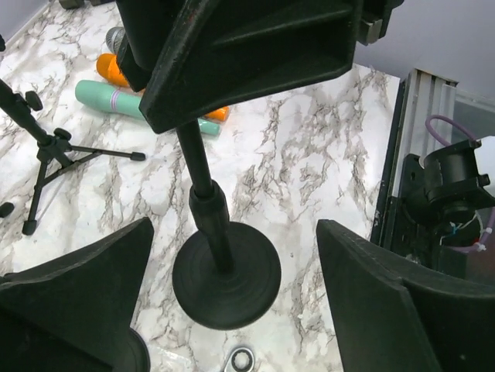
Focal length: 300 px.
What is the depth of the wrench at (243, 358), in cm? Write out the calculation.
True span ≈ 3.4 cm
Opposite edges: (227, 358), (254, 358)
Span in the image = 254 − 227 = 27 px
Depth = focal length × true span ÷ span in the image = 300 × 3.4 ÷ 27 = 37.8 cm
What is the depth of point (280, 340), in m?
0.396
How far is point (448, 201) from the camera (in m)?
0.367
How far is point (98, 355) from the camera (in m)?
0.095
